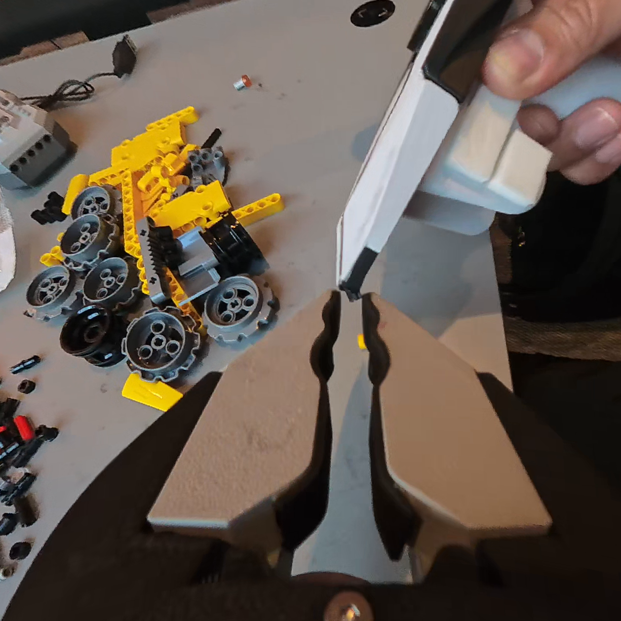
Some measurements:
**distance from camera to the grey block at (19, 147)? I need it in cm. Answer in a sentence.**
The grey block at (19, 147) sits 33.0 cm from the camera.

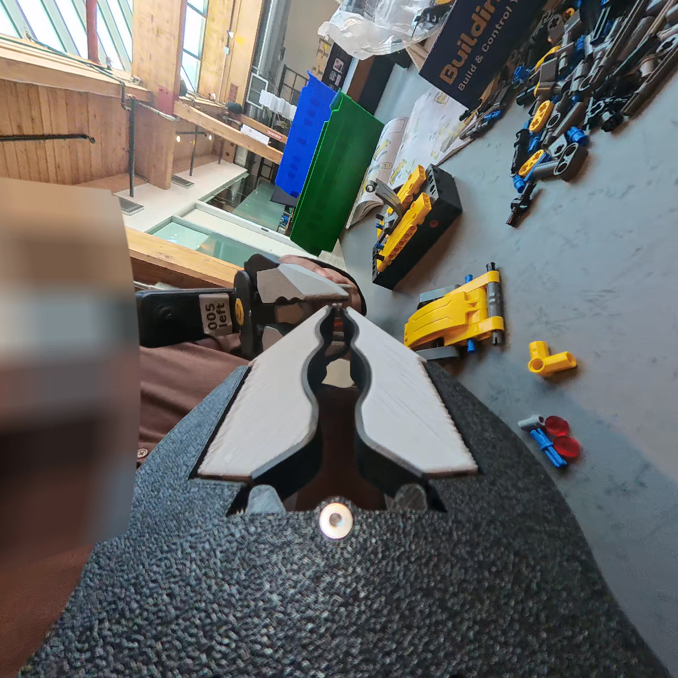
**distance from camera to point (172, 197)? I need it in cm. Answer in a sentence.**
Point (172, 197) sits 480.3 cm from the camera.

